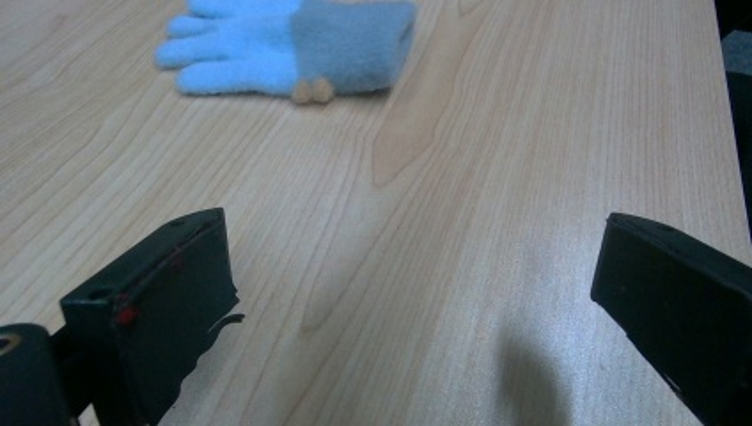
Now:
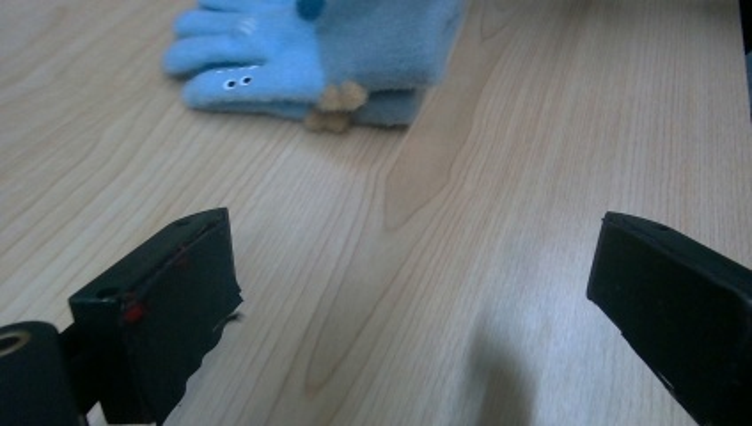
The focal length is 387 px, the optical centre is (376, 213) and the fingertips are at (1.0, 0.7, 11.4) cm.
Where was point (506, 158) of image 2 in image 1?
[487, 117]
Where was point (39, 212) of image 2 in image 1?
[47, 193]
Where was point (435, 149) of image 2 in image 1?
[419, 114]
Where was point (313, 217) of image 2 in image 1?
[304, 179]
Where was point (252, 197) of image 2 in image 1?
[247, 167]
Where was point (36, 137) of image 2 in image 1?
[41, 129]
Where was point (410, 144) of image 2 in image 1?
[395, 110]
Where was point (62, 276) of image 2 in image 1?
[70, 246]
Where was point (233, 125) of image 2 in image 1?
[226, 104]
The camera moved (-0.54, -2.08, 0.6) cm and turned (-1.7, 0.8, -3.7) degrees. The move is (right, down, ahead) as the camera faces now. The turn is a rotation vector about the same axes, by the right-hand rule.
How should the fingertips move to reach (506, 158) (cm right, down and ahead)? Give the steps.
Match in image 1: (487, 117)
Lens distortion: small
Without the rotation = (487, 117) rotated by (1.7, -0.8, 3.7) degrees = (488, 112)
Shift in y = 112 - 158 = -46 px
Pixels from centre = 112 - 213 = -101 px
Depth = (focal length * move down - pixels from centre * move ahead) / shift = (387 * (-2.08) - (-101) * 0.6) / (-46) = (-804.96 - (-60.6)) / (-46) = -744.36 / (-46) = 16.2 cm
Right of the camera = (x - centre x) * depth / focal length = (506 - 376) * 16.2 / 387 = 5.4 cm
Down from the camera = (y - centre y) * depth / focal length = (158 - 213) * 16.2 / 387 = -2.3 cm
Offset = (right, down, depth) - fingertips = (5.4, -2.3, 16.2) - (1.0, 0.7, 11.4) = (4.4, -3.0, 4.8) cm
Would closing now pinch that exact spot? no
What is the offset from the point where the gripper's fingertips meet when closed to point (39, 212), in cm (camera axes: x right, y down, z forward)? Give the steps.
Match in image 1: (47, 193)
Lens distortion: small
Without the rotation = (47, 193) rotated by (1.7, -0.8, 3.7) degrees = (39, 159)
Shift in y = 159 - 212 = -53 px
Pixels from centre = 159 - 213 = -54 px
Depth = (focal length * move down - pixels from centre * move ahead) / shift = (387 * (-2.08) - (-54) * 0.6) / (-53) = (-804.96 - (-32.4)) / (-53) = -772.56 / (-53) = 14.6 cm
Right of the camera: about -12.9 cm
Down from the camera: about -0.1 cm
Offset = (right, down, depth) - fingertips = (-12.9, -0.1, 14.6) - (1.0, 0.7, 11.4) = (-13.9, -0.8, 3.2) cm
Would closing now pinch that exact spot? no
